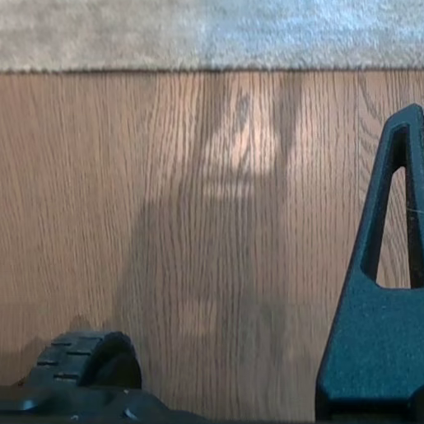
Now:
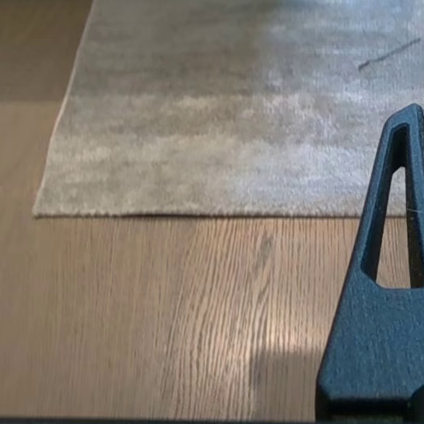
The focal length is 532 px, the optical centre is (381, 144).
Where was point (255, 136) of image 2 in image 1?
out of view
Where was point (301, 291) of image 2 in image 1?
[287, 159]
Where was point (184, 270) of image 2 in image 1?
[150, 135]
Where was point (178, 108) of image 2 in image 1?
out of view
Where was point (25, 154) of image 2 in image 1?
out of view
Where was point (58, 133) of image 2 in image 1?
out of view
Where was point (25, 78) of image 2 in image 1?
out of view
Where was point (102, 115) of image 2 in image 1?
out of view
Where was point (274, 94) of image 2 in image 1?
out of view
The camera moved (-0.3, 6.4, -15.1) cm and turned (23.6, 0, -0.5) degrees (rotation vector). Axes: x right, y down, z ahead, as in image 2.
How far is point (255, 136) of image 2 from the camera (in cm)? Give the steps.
Match in image 1: out of view, so can't triangulate
Estimated depth ≈ 79.4 cm
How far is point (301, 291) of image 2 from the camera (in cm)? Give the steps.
Match in image 1: (287, 159)
Lens distortion: small
Without the rotation = (287, 159) rotated by (-23.6, 0, 0.5) degrees = (276, 394)
Shift in y = 394 - 291 = 103 px
Pixels from centre = 394 - 144 = 250 px
Depth = (focal length · move down - pixels from centre · move ahead) / shift = (532 · 6.4 - 250 · (-15.1)) / 103 = (3404.8 - (-3775)) / 103 = 7179.8 / 103 = 69.7 cm
